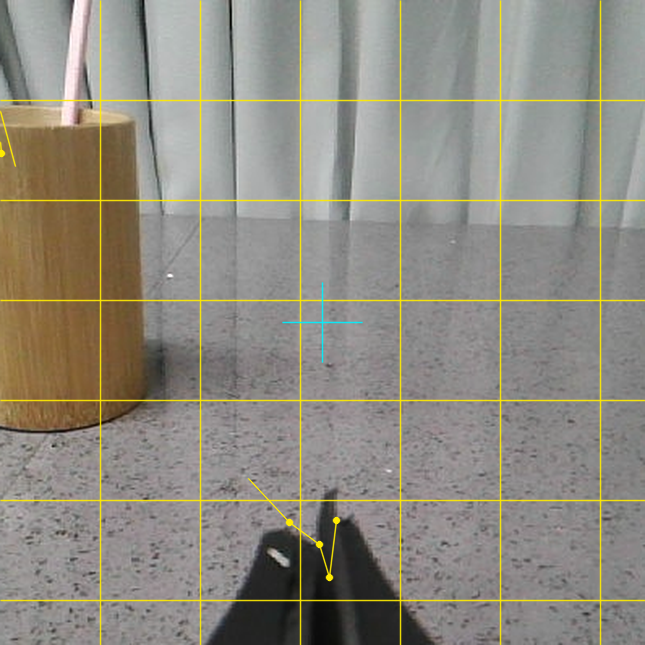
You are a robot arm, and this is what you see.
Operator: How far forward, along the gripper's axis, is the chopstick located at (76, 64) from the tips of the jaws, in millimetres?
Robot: 286
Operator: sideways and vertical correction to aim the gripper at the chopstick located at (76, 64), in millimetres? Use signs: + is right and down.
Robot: -104, -73
